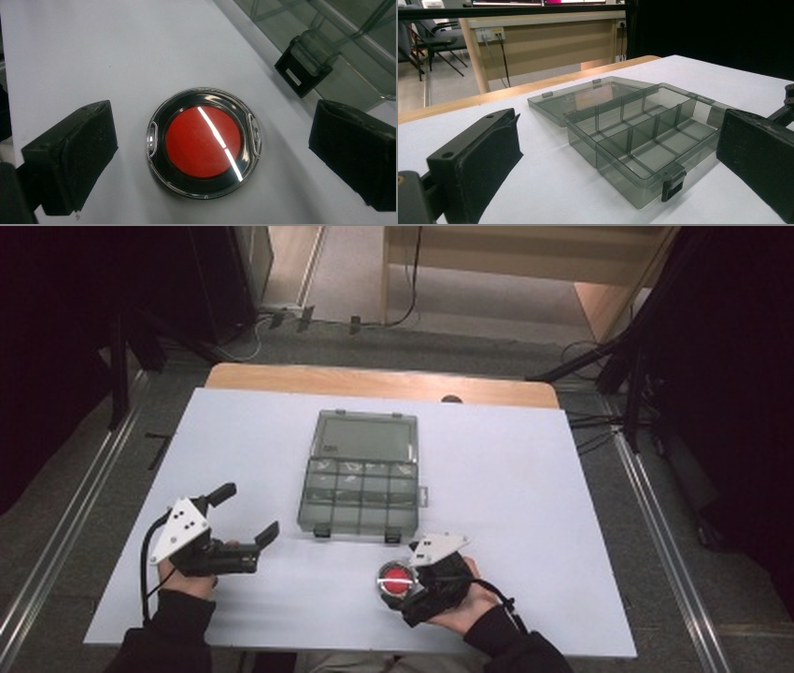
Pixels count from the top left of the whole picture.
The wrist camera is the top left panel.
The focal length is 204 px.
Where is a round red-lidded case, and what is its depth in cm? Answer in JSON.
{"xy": [203, 142], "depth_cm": 11.0}
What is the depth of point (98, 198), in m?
0.11
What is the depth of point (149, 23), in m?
0.16
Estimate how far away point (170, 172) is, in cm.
10.5
